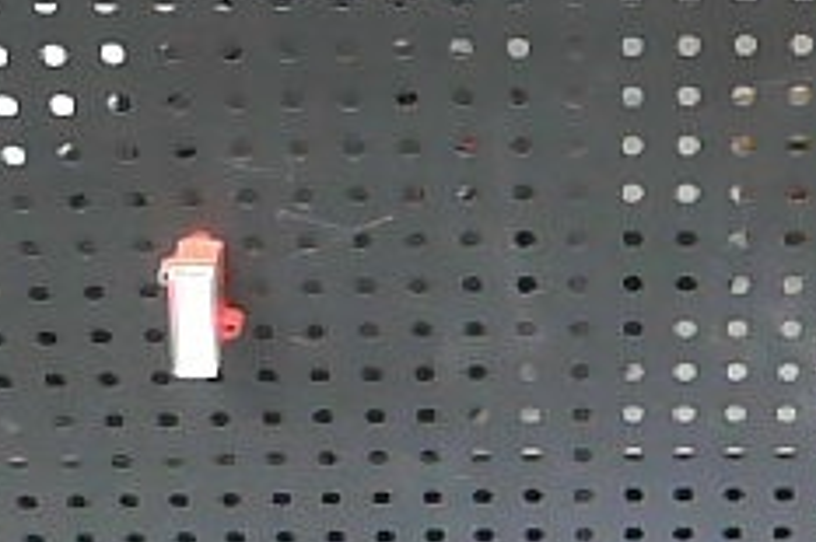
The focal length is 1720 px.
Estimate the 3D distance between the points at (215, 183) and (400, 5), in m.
0.079
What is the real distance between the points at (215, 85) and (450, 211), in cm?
7.6
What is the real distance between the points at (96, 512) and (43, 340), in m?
0.068
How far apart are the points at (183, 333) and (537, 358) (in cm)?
10.4
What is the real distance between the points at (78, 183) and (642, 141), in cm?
16.2
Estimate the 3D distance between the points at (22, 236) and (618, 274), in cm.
17.3
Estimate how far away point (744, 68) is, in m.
0.481
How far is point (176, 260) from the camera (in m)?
0.499
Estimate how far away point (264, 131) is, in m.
0.485
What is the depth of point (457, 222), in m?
0.502
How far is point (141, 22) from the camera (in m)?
0.469
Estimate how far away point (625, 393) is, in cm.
52.8
